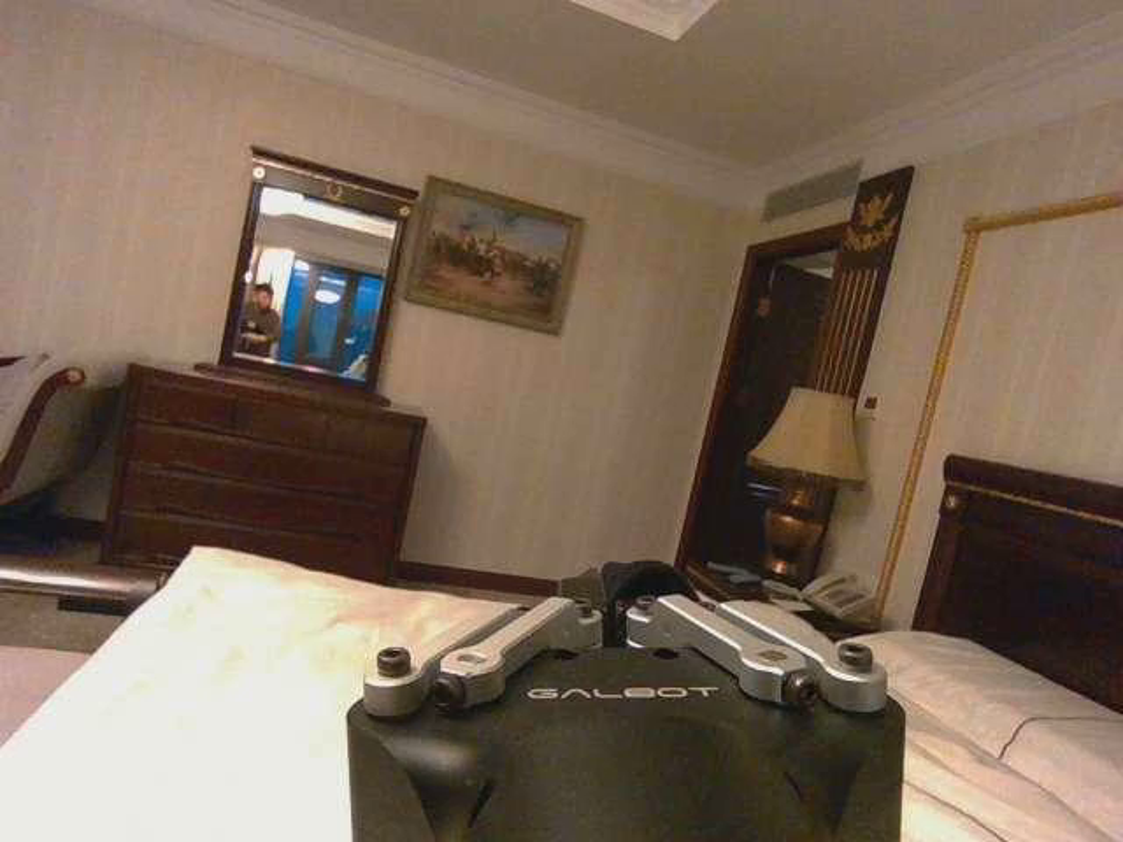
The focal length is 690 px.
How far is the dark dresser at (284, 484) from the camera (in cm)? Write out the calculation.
Actual span ≈ 109.5 cm
Edges: (118, 462), (408, 502)
Span in pixels = sqrt((408 - 118)^2 + (502 - 462)^2) = 293 px
Distance = focal length * actual span / span in pixels = 690 * 109.5 / 293 = 257.9 cm
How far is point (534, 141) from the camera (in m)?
3.319
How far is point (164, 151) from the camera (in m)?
2.889
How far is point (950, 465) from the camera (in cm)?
211.1
